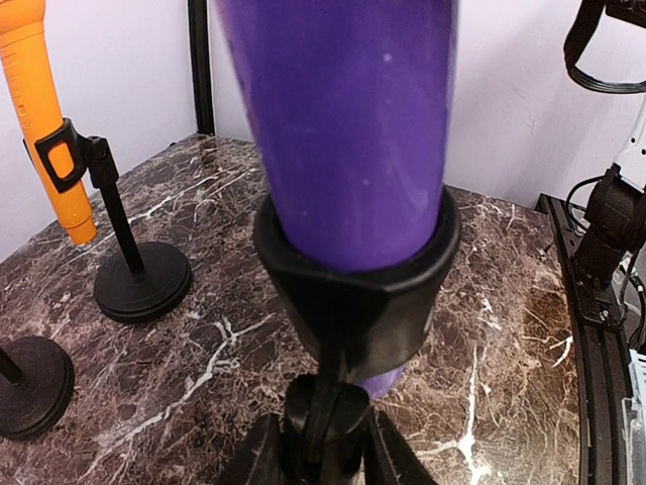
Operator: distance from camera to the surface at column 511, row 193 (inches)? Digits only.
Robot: 22.3
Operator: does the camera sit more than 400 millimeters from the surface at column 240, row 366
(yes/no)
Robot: No
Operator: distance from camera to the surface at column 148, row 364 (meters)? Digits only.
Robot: 0.269
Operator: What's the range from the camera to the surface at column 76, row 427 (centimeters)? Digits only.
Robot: 21.0
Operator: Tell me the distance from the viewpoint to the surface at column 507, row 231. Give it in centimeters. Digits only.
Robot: 44.1
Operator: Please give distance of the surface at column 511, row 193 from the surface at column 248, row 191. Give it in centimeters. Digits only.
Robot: 46.7
